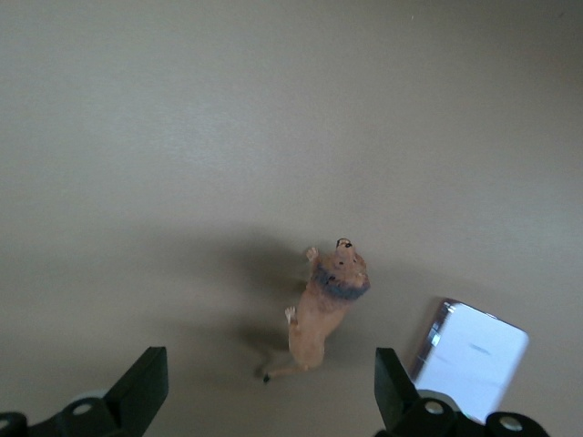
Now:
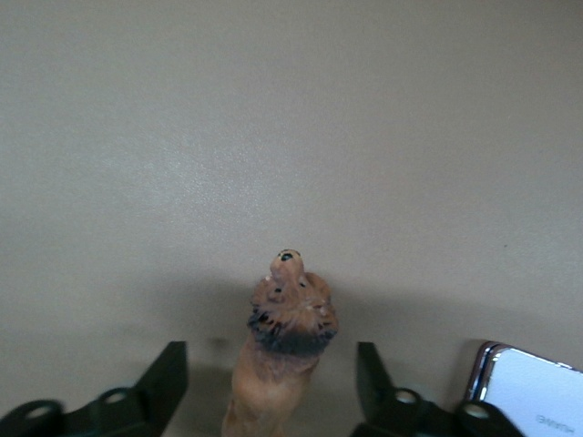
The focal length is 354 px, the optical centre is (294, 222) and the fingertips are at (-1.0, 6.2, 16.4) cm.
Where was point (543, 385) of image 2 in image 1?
[476, 326]
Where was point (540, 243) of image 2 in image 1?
[490, 238]
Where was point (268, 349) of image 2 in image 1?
[333, 295]
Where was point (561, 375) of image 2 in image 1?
[488, 321]
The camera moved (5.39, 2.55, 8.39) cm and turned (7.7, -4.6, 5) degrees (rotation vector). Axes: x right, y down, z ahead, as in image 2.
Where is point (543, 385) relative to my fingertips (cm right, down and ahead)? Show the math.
Match in image 1: (476, 326)
Lens distortion: small
Without the rotation = (476, 326) rotated by (-7.7, 4.6, -5) degrees = (535, 367)
Disparity in y = 367 - 385 = -18 px
Pixels from centre = 367 - 222 = 145 px
Depth = (focal length · move down - pixels from centre · move ahead) / disparity = (354 · 2.55 - 145 · 8.39) / (-18) = (902.7 - 1216.55) / (-18) = -313.85 / (-18) = 17.4 cm
Right of the camera ≈ 12.4 cm
Down from the camera ≈ 8.1 cm
Offset = (right, down, depth) - fingertips = (12.4, 8.1, 17.4) - (-1.0, 6.2, 16.4) = (13.4, 1.9, 1.0) cm
Between the fingers? no
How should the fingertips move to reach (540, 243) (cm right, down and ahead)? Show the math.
Match in image 1: (490, 238)
Lens distortion: small
Without the rotation = (490, 238) rotated by (-7.7, 4.6, -5) degrees = (535, 269)
Disparity in y = 269 - 243 = 26 px
Pixels from centre = 269 - 222 = 47 px
Depth = (focal length · move down - pixels from centre · move ahead) / disparity = (354 · 2.55 - 47 · 8.39) / 26 = (902.7 - 394.33) / 26 = 508.37 / 26 = 19.6 cm
Right of the camera ≈ 13.8 cm
Down from the camera ≈ 1.2 cm
Offset = (right, down, depth) - fingertips = (13.8, 1.2, 19.6) - (-1.0, 6.2, 16.4) = (14.8, -5.0, 3.2) cm
Between the fingers? no
